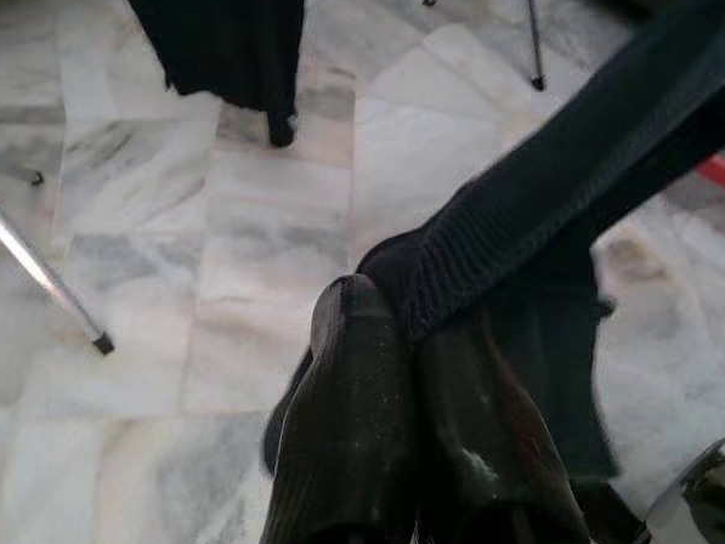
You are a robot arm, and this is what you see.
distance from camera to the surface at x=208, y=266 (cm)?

91.7 centimeters

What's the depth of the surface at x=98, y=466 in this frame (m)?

0.755 meters

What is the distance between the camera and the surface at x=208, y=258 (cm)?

92.5 centimeters

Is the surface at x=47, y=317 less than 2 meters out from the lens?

yes

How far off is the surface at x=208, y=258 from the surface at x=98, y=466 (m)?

0.388 meters

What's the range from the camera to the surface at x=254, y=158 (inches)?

40.9 inches

